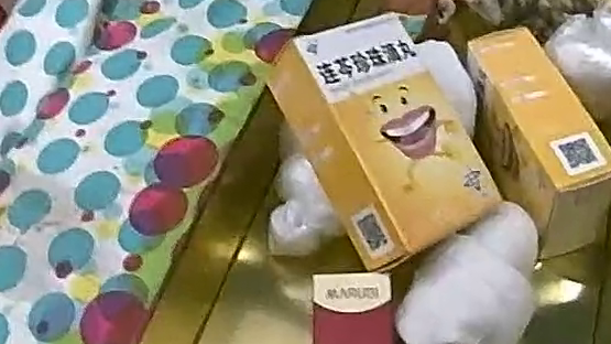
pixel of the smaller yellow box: x=544, y=136
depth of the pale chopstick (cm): Not found.
